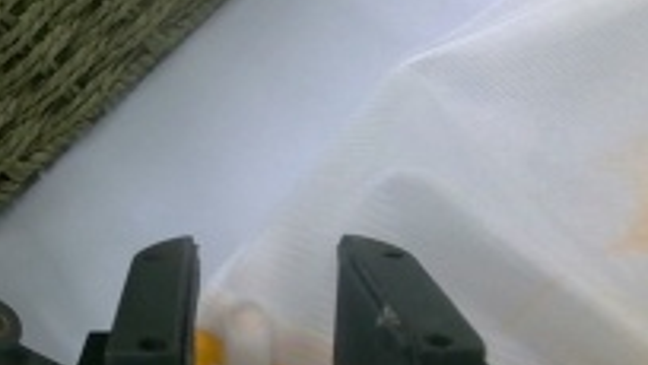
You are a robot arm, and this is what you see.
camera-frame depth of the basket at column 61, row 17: 18 cm
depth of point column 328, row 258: 17 cm
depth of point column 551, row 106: 17 cm
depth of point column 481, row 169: 17 cm
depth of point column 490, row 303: 15 cm
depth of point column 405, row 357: 9 cm
